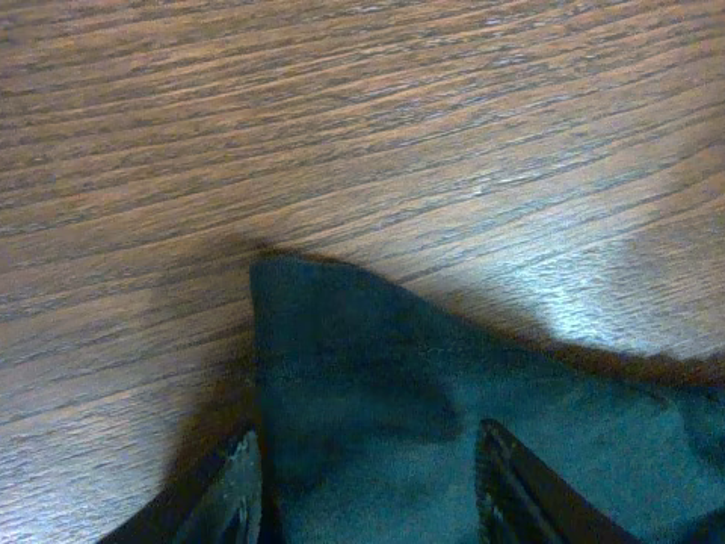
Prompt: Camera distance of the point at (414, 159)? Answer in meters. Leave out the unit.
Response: 0.115

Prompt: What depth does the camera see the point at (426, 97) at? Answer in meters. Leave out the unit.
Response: 0.112

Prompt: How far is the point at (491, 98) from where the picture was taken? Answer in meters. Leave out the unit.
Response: 0.116

